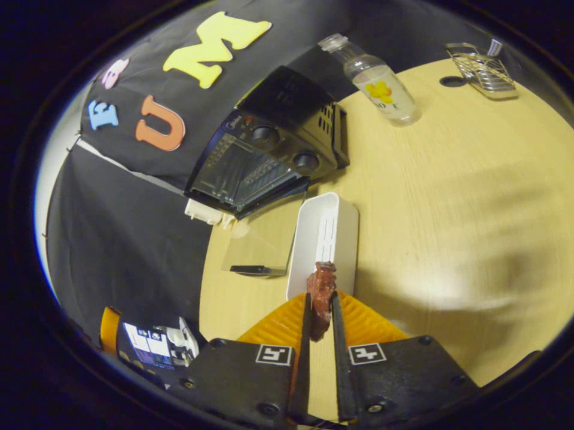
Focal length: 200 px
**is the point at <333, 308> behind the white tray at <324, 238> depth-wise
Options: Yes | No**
No

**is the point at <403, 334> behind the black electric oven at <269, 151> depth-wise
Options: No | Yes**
No

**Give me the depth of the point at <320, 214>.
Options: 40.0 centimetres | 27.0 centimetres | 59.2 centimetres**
27.0 centimetres

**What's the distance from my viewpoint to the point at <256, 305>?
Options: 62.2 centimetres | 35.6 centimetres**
35.6 centimetres

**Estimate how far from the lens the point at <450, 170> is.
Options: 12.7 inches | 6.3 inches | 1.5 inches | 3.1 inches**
6.3 inches

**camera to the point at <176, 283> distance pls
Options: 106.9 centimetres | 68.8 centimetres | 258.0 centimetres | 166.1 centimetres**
106.9 centimetres

